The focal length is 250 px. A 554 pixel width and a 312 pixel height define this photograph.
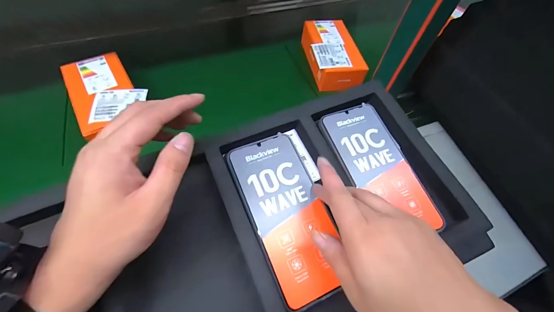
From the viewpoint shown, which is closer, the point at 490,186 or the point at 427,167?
the point at 427,167

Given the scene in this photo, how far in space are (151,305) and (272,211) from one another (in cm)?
13.5

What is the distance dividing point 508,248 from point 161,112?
606 millimetres

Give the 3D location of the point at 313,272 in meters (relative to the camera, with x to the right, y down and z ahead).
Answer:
(0.035, 0.110, 0.232)

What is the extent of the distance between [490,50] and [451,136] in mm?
169

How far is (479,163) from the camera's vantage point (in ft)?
1.554

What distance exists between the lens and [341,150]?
294 millimetres

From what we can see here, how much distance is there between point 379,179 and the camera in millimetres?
284

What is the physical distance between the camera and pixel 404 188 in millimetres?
282

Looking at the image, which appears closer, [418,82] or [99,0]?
[418,82]

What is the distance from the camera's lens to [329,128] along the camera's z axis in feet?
1.000

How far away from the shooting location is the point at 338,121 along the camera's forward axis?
313mm

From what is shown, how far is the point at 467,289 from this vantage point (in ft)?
0.517

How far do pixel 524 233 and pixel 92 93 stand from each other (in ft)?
2.617

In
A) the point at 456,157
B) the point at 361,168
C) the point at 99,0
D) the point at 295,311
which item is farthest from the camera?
the point at 99,0

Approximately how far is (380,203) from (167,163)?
0.561ft

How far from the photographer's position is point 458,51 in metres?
0.460

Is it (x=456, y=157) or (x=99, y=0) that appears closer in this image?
(x=456, y=157)

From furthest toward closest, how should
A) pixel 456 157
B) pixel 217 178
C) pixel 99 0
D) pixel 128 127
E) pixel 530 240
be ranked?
1. pixel 99 0
2. pixel 456 157
3. pixel 530 240
4. pixel 217 178
5. pixel 128 127

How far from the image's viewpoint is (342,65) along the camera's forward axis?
52.7 centimetres

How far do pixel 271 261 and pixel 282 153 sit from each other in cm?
11.5

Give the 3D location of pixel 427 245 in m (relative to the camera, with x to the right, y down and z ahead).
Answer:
(0.103, 0.061, 0.169)

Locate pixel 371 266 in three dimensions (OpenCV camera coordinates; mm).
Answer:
(63, 74, 165)
